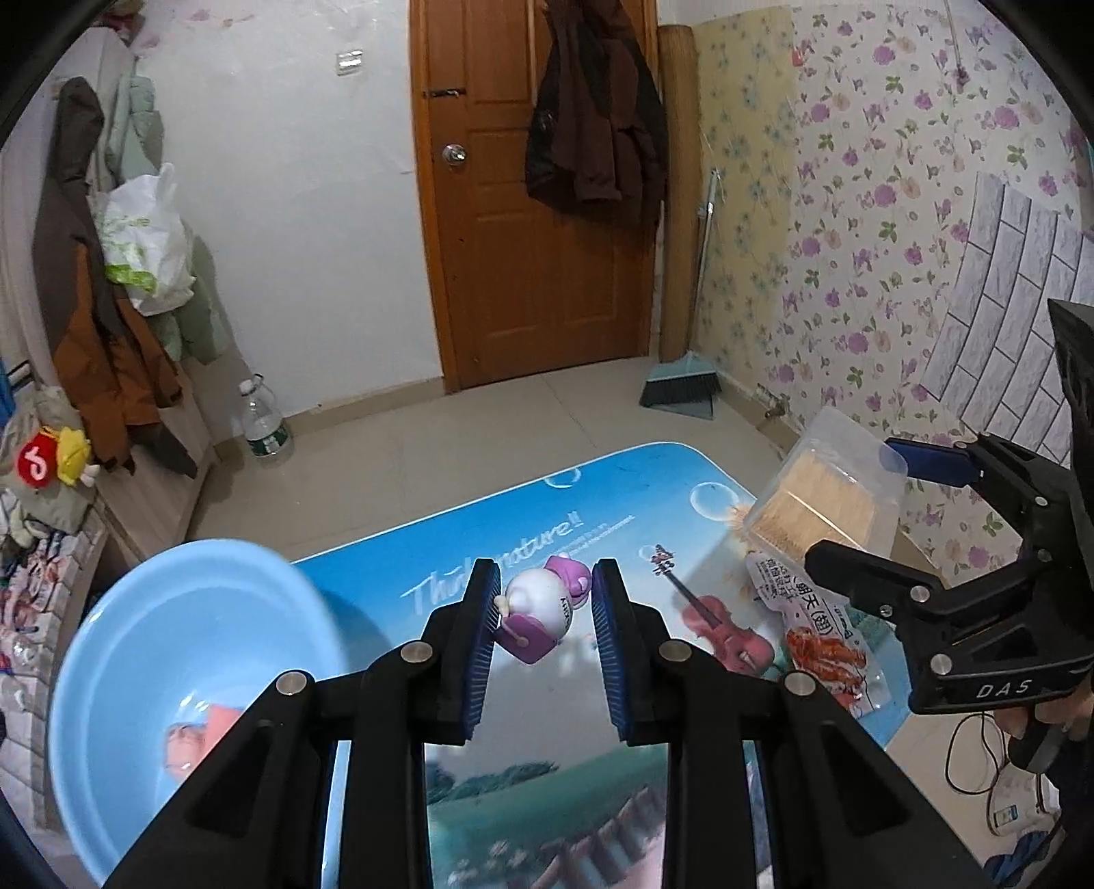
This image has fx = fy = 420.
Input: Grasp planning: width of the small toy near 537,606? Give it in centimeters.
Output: 2.0 cm
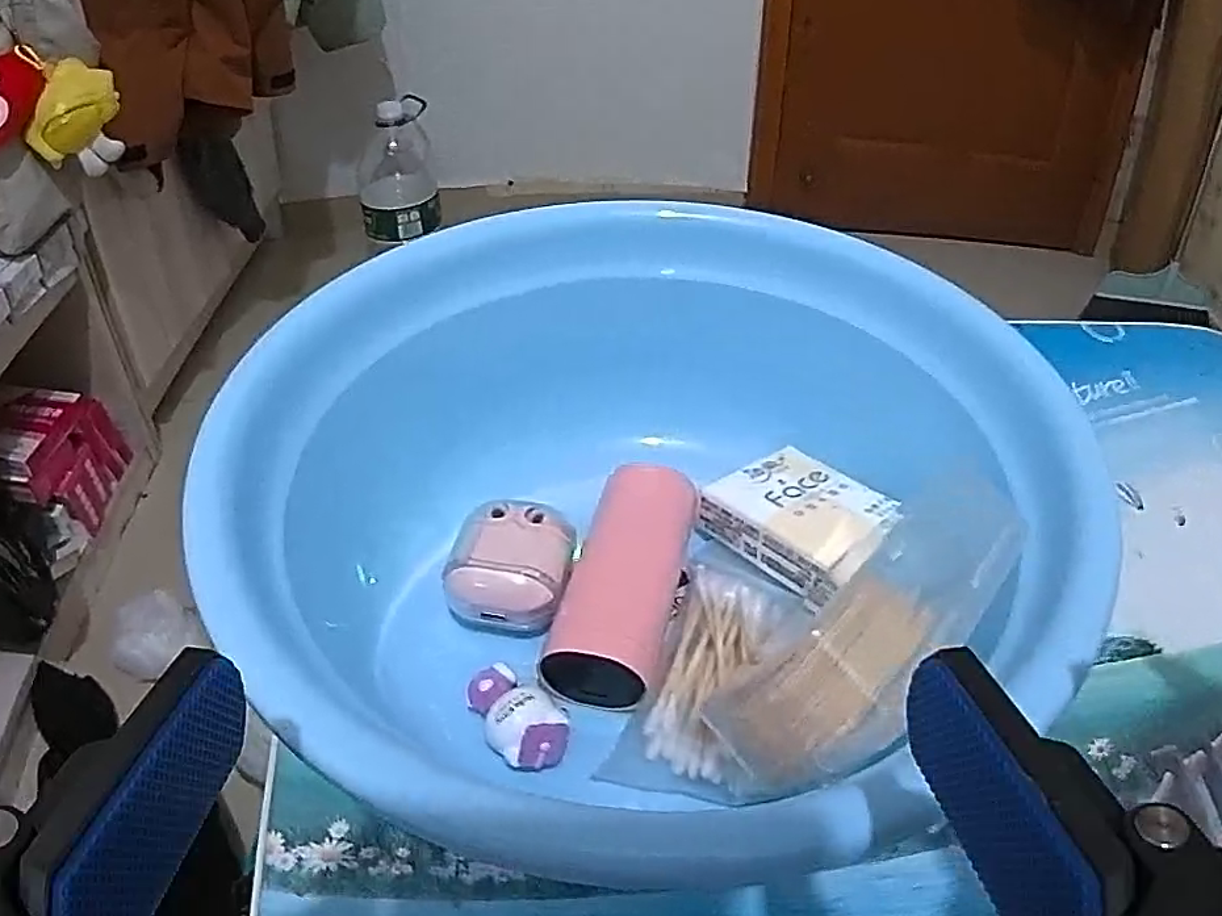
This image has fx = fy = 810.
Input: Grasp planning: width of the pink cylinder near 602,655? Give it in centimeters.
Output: 3.3 cm
